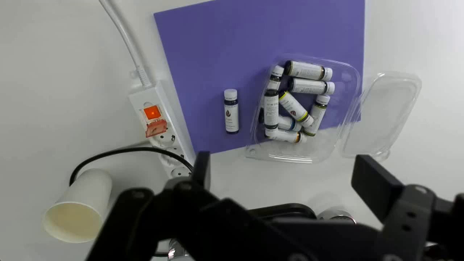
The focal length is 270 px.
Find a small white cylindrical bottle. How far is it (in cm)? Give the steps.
Pixel: (319, 106)
Edges: (308, 135), (324, 95)
Size in pixels = √((324 − 308)² + (135 − 95)²) = 43 px
True size ≈ 7.7 cm
Depth = focal length × true size / size in pixels = 270 × 7.7 / 43 = 48.3 cm
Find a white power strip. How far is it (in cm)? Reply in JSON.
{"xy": [169, 140], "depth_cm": 46.2}
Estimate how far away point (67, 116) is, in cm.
44.5
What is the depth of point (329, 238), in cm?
8.8
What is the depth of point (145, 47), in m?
0.411
